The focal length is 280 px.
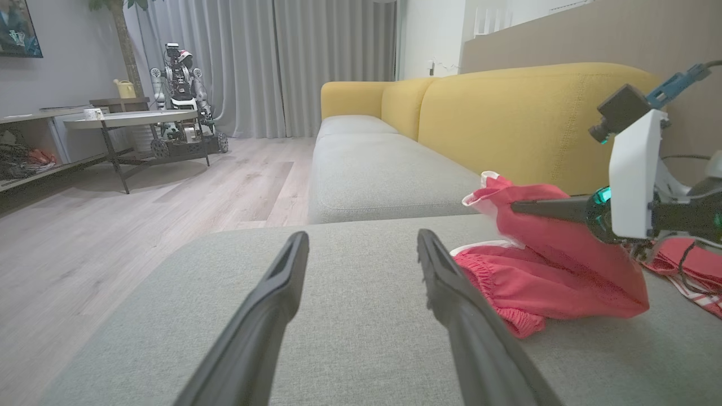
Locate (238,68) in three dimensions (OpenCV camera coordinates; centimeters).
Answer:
(-154.7, -185.8, 342.9)

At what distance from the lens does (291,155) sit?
9.179ft

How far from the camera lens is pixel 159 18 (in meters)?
3.14

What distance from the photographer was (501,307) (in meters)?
0.27

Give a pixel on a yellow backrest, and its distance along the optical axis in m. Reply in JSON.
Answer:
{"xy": [507, 113], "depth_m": 0.840}

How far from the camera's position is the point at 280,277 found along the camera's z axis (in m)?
0.08

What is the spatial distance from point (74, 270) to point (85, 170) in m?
1.86

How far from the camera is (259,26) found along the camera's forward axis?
3272 millimetres

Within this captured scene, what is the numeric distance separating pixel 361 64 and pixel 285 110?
1177 millimetres

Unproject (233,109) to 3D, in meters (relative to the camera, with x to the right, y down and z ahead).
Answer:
(-1.694, -1.406, 3.625)

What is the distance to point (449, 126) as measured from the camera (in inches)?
49.62

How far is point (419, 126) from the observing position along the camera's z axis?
170.5cm

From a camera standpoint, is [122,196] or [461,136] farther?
[122,196]

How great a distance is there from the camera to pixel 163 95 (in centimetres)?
242.7

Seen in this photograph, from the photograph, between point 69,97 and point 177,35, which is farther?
point 177,35

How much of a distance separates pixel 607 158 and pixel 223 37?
13.242 feet

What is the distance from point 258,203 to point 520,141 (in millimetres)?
1359
